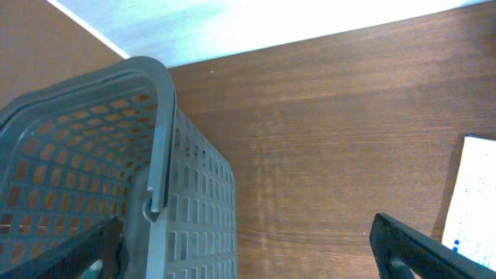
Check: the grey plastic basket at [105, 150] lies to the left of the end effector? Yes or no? Yes
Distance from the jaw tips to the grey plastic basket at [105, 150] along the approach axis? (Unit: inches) Roughly 12.4 in
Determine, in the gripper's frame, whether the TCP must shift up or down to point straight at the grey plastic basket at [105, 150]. Down
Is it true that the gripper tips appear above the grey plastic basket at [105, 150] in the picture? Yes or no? No
